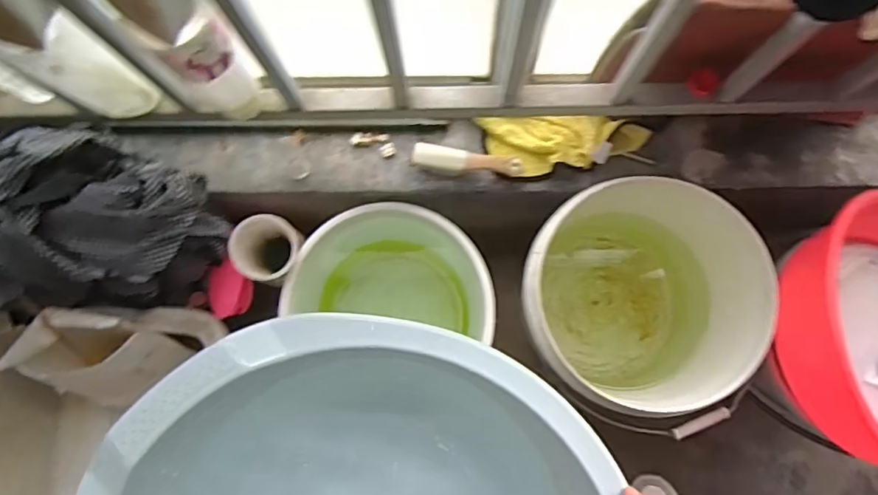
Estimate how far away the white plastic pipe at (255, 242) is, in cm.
84.6
